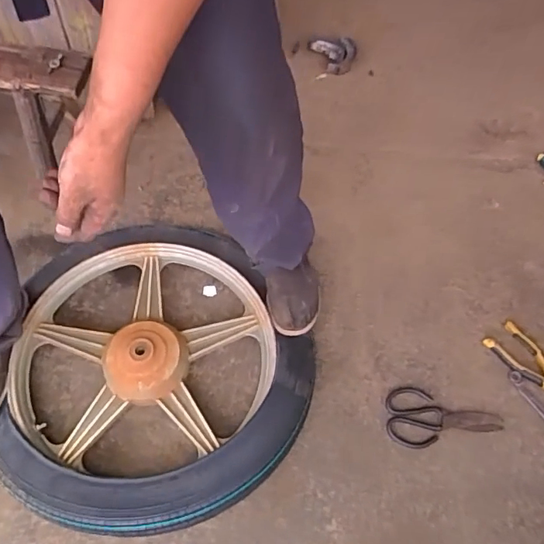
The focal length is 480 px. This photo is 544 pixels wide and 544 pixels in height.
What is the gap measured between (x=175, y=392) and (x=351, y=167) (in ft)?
2.213

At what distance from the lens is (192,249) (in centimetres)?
97.3

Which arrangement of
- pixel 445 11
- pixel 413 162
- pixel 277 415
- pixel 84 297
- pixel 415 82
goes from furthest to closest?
pixel 445 11
pixel 415 82
pixel 413 162
pixel 84 297
pixel 277 415

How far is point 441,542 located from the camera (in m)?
0.765

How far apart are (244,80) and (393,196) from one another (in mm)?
693

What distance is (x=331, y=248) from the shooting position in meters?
1.056

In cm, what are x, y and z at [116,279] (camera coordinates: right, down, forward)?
(-31.7, 1.8, 96.5)

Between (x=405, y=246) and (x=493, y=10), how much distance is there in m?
1.144

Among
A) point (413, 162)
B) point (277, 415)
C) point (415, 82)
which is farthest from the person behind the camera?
point (415, 82)

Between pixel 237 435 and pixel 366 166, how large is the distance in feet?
2.353

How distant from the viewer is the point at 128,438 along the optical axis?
0.818m

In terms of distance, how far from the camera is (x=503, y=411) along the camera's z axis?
2.895 ft

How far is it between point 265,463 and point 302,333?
0.804ft

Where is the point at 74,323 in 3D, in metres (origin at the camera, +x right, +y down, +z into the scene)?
(-0.394, 0.105, 0.932)

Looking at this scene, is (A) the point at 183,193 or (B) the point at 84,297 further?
(A) the point at 183,193

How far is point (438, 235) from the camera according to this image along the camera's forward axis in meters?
1.102

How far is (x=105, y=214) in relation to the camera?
51.4cm

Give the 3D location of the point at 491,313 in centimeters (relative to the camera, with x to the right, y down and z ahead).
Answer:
(43.1, 8.7, 97.6)

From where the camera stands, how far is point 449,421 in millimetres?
851

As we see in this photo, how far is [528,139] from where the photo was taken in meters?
1.242

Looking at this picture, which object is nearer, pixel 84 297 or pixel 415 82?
pixel 84 297

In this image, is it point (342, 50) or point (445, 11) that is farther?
point (445, 11)

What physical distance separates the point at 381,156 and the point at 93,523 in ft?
3.288
